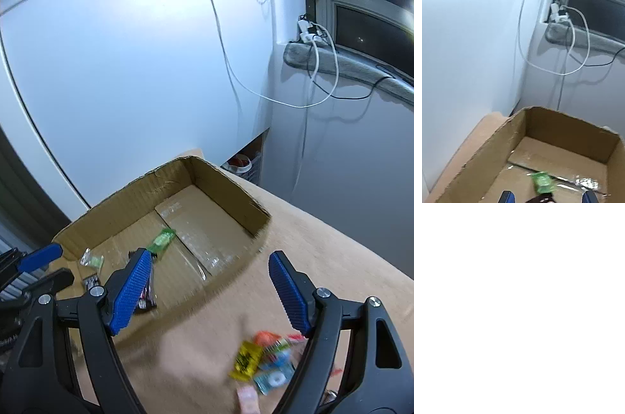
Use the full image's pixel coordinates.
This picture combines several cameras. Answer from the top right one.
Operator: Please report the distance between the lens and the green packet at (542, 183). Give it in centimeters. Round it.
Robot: 23 cm.
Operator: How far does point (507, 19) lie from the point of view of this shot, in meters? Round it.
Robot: 0.39 m.
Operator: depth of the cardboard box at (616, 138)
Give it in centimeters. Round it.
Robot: 28 cm.
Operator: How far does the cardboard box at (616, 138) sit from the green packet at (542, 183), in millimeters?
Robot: 142 mm.
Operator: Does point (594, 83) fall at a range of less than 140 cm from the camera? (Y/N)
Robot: Y.
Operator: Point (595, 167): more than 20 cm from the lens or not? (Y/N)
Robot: Y.
